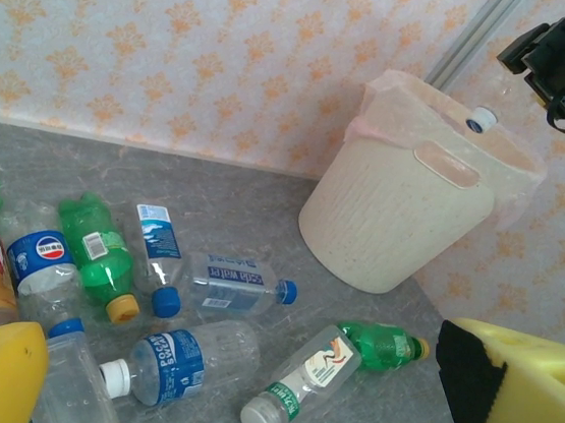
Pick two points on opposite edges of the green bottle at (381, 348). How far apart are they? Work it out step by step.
Physical span ≈ 5.9 cm
Endpoints: (380, 371), (384, 325)
Span in the image = √((384 − 380)² + (371 − 325)²) = 46 px
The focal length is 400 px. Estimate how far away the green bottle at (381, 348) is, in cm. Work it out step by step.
Depth = focal length × physical span / span in the image = 400 × 5.9 / 46 = 51.3 cm
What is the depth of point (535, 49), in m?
0.45
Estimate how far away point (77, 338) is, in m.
0.34
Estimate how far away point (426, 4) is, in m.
0.73
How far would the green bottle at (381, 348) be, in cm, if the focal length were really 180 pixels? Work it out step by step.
Depth = focal length × physical span / span in the image = 180 × 5.9 / 46 = 23.1 cm
